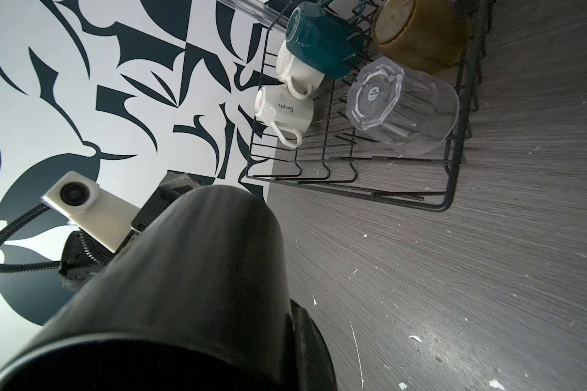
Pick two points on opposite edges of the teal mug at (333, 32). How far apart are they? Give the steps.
Actual size ≈ 11.7 cm
Edge pixels: (286, 30), (361, 34)
Apparent size = √((361 − 286)² + (34 − 30)²) = 75 px
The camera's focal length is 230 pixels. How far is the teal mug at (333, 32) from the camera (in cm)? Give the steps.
Depth = focal length × actual size ÷ apparent size = 230 × 11.7 ÷ 75 = 35.9 cm
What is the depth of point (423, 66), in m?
0.246
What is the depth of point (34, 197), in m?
0.525
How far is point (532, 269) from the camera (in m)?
0.196
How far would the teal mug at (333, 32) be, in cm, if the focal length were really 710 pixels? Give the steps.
Depth = focal length × actual size ÷ apparent size = 710 × 11.7 ÷ 75 = 110.8 cm
